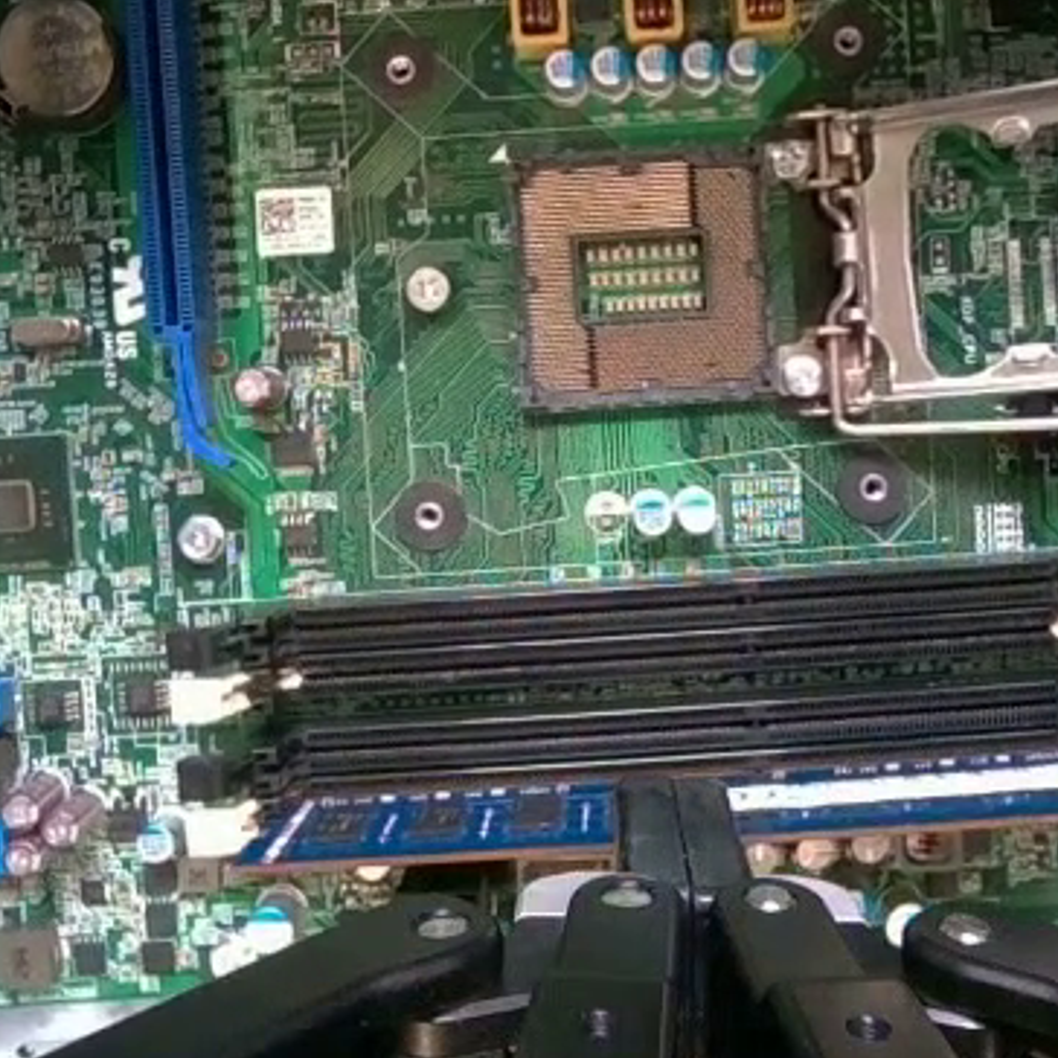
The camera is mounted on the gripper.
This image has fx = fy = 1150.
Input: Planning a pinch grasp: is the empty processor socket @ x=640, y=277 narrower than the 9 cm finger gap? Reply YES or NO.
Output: YES.
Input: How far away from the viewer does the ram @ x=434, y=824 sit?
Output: In camera coordinates, the ram @ x=434, y=824 has a depth of 17.7 cm.
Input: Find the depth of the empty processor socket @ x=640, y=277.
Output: The camera sees the empty processor socket @ x=640, y=277 at a depth of 19.2 cm.
